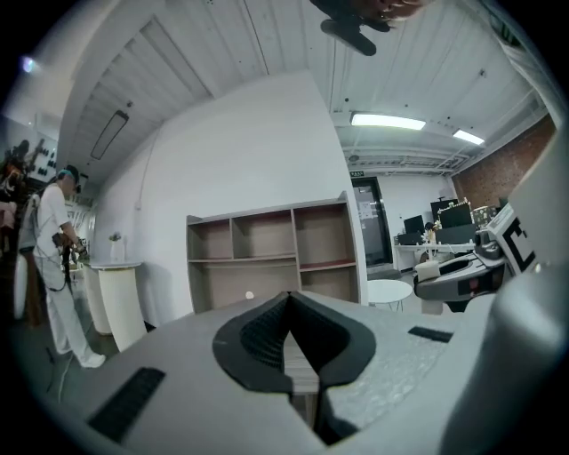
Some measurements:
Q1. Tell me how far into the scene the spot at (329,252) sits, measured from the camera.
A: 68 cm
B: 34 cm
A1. A

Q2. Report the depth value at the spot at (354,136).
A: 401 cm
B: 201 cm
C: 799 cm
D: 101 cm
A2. B

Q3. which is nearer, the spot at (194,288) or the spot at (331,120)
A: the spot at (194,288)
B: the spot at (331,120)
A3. A

